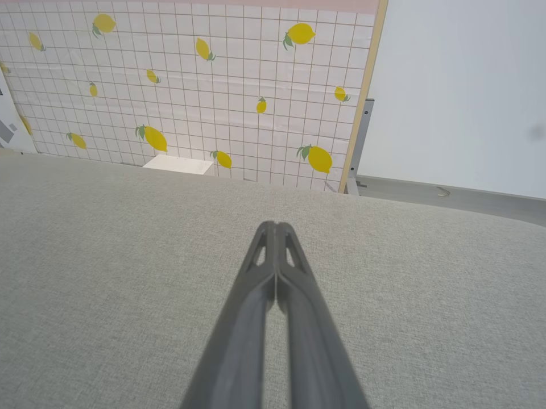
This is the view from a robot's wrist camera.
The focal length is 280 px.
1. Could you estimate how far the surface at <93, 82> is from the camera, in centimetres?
92.3 cm
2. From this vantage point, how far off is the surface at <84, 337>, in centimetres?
22.3 cm
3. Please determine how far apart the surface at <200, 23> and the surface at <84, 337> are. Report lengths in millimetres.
839 mm
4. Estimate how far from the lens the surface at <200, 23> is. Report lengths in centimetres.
78.1 cm
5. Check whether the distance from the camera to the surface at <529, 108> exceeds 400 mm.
yes
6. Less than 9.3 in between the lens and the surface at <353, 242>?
no
